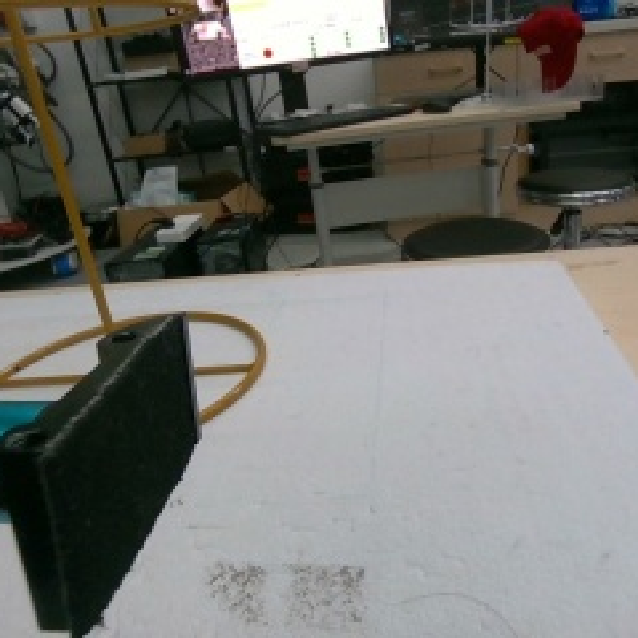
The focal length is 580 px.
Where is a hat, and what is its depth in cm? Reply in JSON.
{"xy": [551, 33], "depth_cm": 143.1}
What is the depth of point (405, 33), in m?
1.713
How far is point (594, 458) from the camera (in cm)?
22.3
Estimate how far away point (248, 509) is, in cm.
21.5
